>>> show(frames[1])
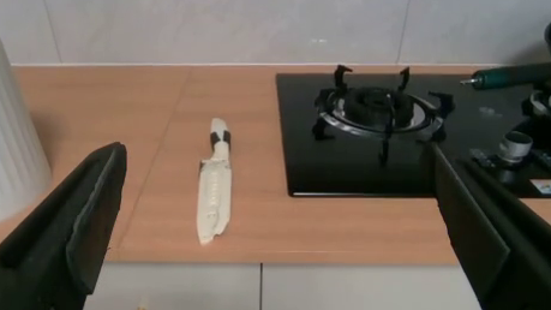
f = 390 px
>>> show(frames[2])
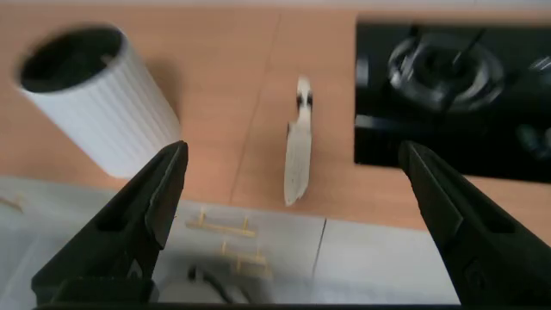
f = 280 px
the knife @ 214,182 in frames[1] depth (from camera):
456 millimetres
